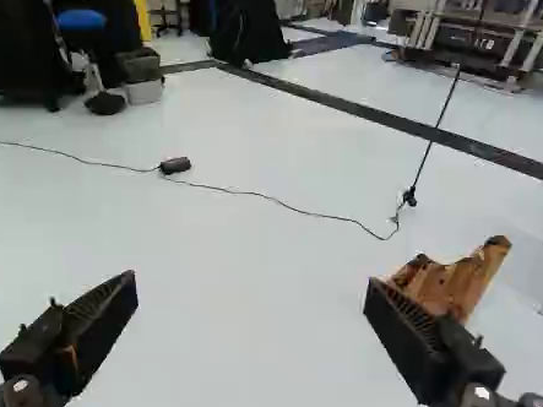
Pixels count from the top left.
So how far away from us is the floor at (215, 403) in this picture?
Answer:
Approx. 0.82 m.
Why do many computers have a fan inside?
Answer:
The fan moves air through the computer to keep its parts from overheating.
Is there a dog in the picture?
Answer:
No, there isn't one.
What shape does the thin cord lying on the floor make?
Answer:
It makes a long, gently wavy line.
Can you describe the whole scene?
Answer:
Two black gripper fingers reach in over a shiny white floor crossed by dark stripes. A thin cord with a small dark block on it runs across the floor, and a brown object sits beside the right finger. Seats, dark items and other equipment are in the background.
